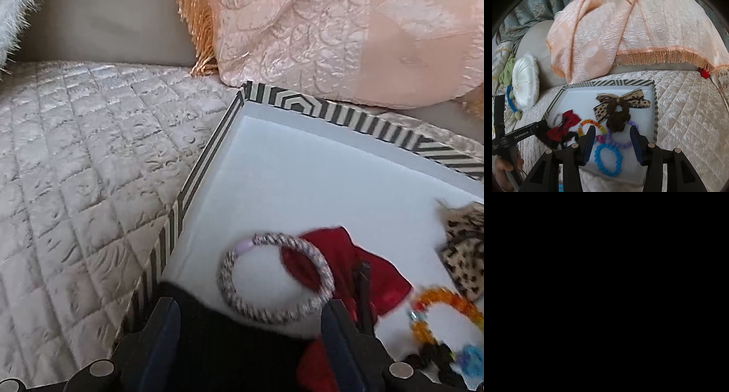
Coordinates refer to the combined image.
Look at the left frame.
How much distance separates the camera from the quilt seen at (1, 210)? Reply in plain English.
Judging by eye, the quilt seen at (1, 210) is 20.3 cm from the camera.
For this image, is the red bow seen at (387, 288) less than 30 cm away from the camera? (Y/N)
Y.
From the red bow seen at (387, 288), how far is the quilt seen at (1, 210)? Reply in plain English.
The actual distance between the red bow seen at (387, 288) and the quilt seen at (1, 210) is close to 27.4 cm.
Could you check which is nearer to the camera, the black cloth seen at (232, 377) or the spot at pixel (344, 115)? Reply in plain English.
Looking at the black cloth seen at (232, 377) and the spot at pixel (344, 115), the camera sits closer to the black cloth seen at (232, 377).
